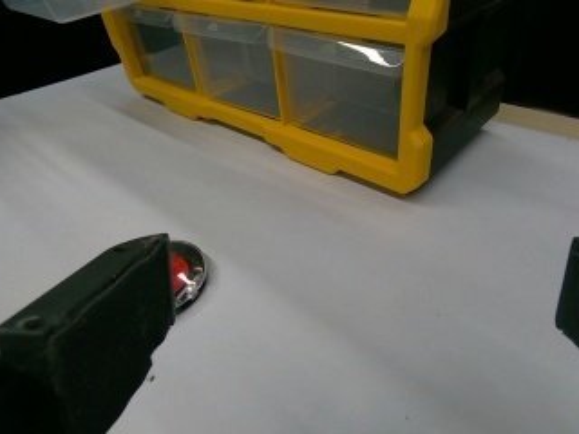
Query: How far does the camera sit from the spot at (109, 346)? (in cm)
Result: 6.9 cm or so.
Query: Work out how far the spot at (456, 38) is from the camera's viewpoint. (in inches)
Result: About 9.6 in from the camera.
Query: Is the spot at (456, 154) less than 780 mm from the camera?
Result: Yes
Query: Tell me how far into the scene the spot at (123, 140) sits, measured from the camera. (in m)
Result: Looks like 0.413 m.
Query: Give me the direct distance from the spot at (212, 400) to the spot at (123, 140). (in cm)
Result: Just about 31.0 cm.
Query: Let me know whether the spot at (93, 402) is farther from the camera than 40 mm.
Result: Yes
